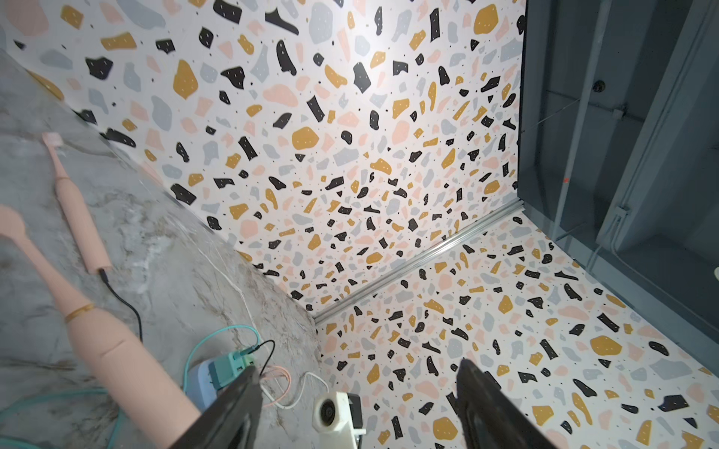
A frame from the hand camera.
Camera distance of the point at (402, 343)?
a. 46.7 centimeters b. 90.0 centimeters
-> b
Camera distance of the point at (75, 210)?
a. 22.1 centimeters b. 35.2 centimeters
-> b
What is the distance between the camera and the point at (293, 325)?
a. 185.8 centimeters b. 123.2 centimeters c. 81.7 centimeters
-> c
